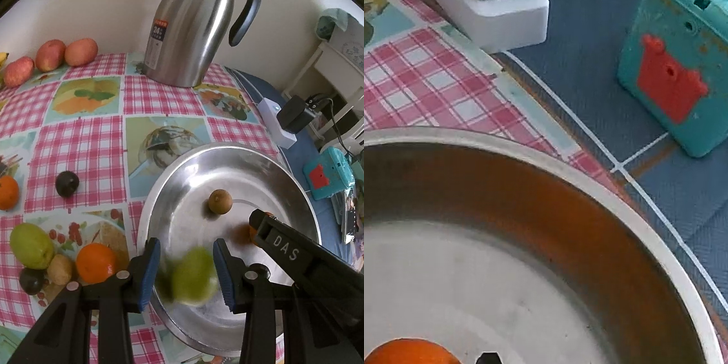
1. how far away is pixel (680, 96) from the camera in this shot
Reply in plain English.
Somewhere near 0.196 m.
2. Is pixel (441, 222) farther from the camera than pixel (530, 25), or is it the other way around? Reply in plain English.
Pixel (530, 25).
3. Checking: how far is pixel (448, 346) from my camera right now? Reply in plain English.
Somewhere near 0.137 m.
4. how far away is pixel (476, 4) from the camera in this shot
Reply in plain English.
The depth is 0.212 m.
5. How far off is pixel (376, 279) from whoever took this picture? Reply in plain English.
That's 0.144 m.
